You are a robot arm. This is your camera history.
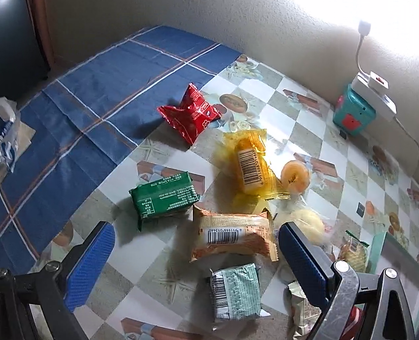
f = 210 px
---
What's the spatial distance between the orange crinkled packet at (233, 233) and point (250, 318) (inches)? 3.8 inches
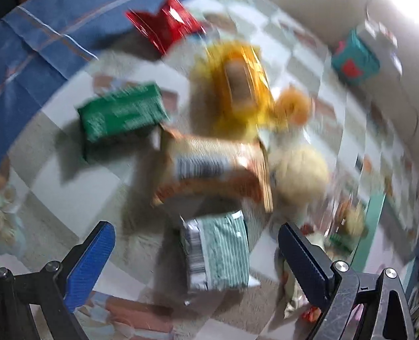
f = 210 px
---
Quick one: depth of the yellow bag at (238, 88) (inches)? 6.7 inches
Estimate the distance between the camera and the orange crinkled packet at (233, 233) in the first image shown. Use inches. 7.7 inches
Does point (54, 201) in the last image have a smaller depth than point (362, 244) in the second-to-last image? Yep
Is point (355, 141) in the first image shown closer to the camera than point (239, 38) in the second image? Nope
